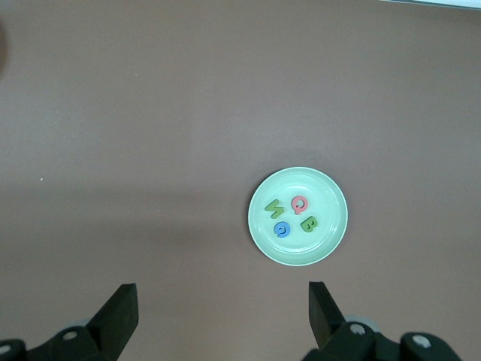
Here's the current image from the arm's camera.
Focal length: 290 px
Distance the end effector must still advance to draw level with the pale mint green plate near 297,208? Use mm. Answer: 421
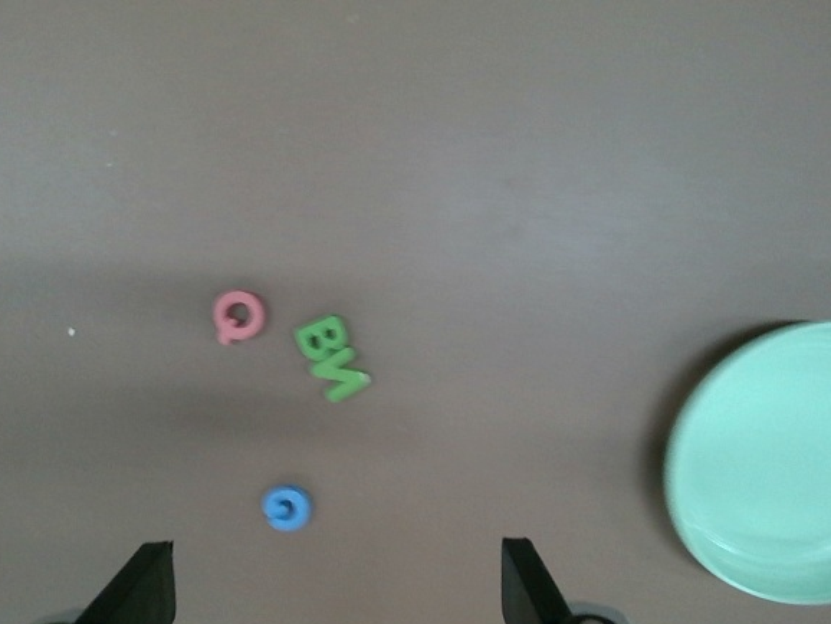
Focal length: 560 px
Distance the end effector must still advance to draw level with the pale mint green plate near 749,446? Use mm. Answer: 218
